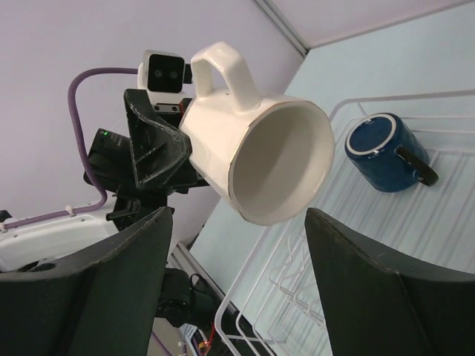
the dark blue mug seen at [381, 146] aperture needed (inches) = 4
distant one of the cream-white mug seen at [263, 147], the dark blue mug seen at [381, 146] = dark blue mug
